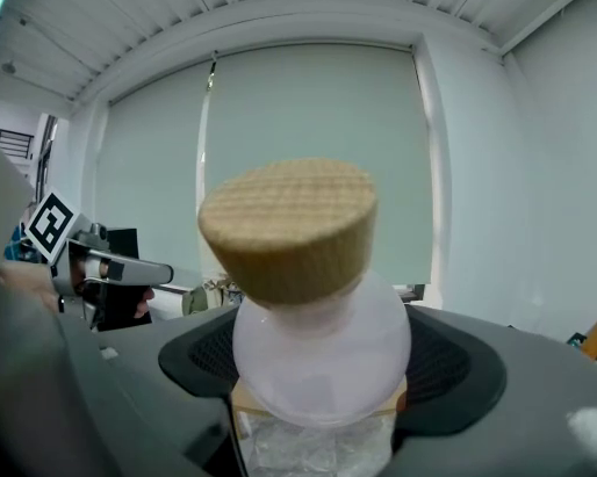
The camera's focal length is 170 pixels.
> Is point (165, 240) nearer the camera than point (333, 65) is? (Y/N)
N
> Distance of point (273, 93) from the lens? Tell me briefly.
Roughly 105.2 cm from the viewpoint.
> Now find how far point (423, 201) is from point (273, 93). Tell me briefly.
Somewhere around 133.0 cm.
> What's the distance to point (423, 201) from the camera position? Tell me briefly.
Looks like 97.6 cm.
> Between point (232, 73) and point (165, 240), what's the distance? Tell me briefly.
roughly 152.0 cm
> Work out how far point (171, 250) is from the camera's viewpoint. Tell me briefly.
Approximately 138.5 cm.
